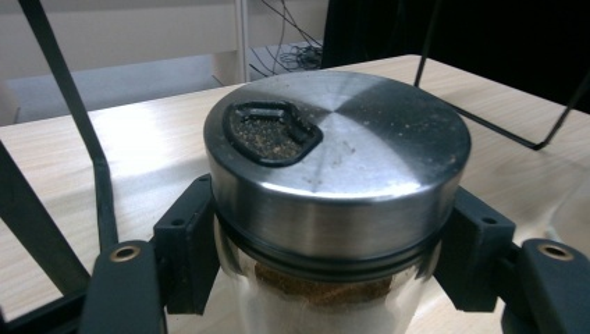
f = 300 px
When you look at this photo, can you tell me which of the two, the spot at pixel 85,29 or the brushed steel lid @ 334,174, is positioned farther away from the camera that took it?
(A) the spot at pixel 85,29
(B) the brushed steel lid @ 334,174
(A) the spot at pixel 85,29
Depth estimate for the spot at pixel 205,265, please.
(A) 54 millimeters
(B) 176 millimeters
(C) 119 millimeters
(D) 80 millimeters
(D) 80 millimeters
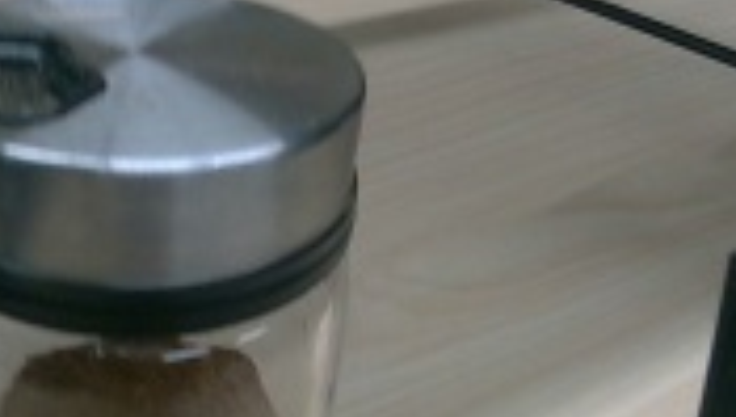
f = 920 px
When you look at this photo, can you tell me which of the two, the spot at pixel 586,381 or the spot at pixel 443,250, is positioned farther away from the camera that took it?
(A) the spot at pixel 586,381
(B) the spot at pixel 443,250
(B) the spot at pixel 443,250
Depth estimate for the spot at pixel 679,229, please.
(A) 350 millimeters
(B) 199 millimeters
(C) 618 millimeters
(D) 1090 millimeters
(A) 350 millimeters
